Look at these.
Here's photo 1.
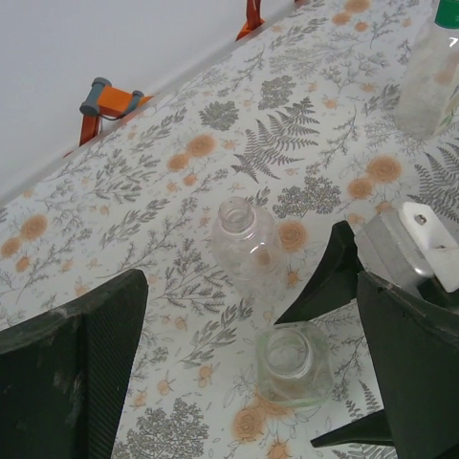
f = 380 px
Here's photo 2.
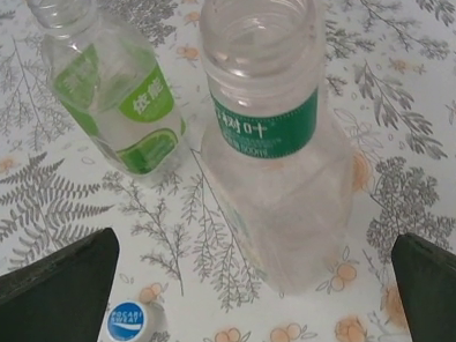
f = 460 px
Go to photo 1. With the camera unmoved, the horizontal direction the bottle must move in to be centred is left.
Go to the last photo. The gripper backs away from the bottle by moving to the right.
